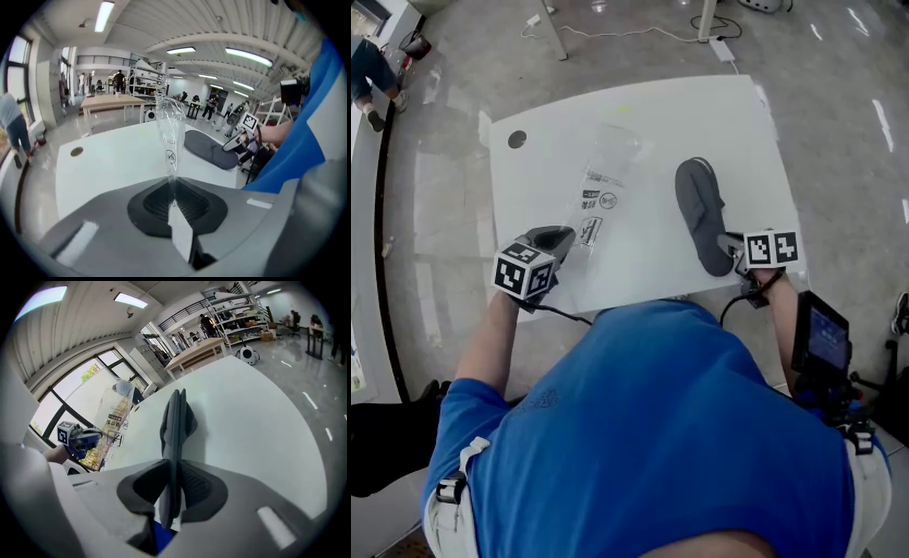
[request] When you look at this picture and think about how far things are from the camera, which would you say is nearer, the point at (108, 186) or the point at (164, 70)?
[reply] point at (108, 186)
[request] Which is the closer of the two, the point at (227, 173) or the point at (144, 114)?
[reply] point at (227, 173)
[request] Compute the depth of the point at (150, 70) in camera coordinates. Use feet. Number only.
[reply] 10.4
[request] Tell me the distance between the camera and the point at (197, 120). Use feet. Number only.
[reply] 12.5
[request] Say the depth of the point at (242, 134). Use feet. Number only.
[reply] 0.9
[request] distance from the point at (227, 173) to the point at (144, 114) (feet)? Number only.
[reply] 7.5
